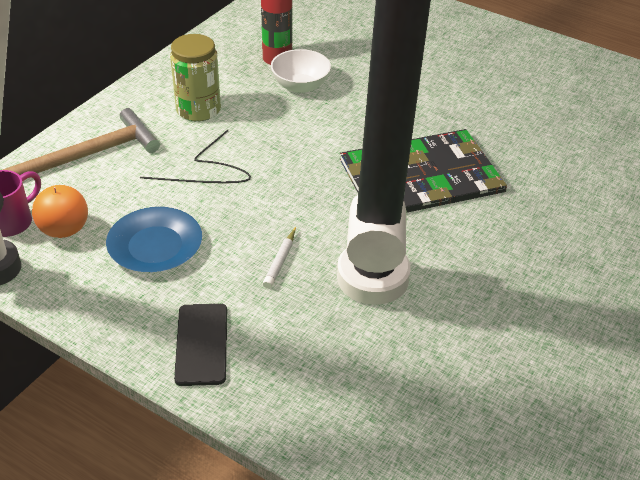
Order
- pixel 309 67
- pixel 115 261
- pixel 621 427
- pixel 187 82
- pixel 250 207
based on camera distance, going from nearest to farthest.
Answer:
pixel 621 427, pixel 115 261, pixel 250 207, pixel 187 82, pixel 309 67

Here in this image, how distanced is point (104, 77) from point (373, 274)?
1.009 m

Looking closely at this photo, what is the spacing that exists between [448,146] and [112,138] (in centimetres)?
58.4

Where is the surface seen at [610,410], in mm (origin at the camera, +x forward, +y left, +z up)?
(1212, -386, -226)

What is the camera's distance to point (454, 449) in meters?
1.163

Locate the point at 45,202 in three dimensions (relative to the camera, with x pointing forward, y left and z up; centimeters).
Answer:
(138.0, 41.5, 5.7)

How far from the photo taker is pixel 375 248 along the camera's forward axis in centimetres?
126.9

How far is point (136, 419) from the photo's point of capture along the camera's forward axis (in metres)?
2.202

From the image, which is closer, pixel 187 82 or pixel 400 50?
pixel 400 50

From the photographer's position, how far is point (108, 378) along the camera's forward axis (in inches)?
49.05

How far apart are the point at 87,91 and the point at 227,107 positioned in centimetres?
48.6

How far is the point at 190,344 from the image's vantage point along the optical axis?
1268 mm

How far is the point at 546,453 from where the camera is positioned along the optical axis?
1161 mm

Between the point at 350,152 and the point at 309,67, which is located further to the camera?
the point at 309,67

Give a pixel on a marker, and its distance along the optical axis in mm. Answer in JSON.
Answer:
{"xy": [279, 261], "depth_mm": 1380}

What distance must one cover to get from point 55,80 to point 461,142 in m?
0.882

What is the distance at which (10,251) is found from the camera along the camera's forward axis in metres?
1.356

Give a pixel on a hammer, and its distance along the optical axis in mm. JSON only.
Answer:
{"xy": [94, 145], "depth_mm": 1566}

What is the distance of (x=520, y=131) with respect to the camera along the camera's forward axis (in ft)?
5.425
